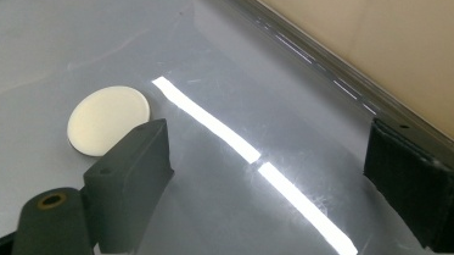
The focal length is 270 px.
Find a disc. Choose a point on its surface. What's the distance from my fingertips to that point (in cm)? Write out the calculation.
Where the fingertips would meet: at (265, 138), depth ≈ 11.2 cm
Disc: at (108, 118), depth ≈ 11.6 cm
Forward = object depth − fingertip depth = 11.6 − 11.2 = 0.4 cm
Right of the fingertips ≈ -6.9 cm
Down from the fingertips ≈ -0.8 cm
Distance = √(forward² + right² + down²) = √(0.4² + (-6.9)² + (-0.8)²) = 7.0 cm
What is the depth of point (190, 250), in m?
0.093
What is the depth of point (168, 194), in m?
0.103
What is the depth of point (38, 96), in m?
0.127
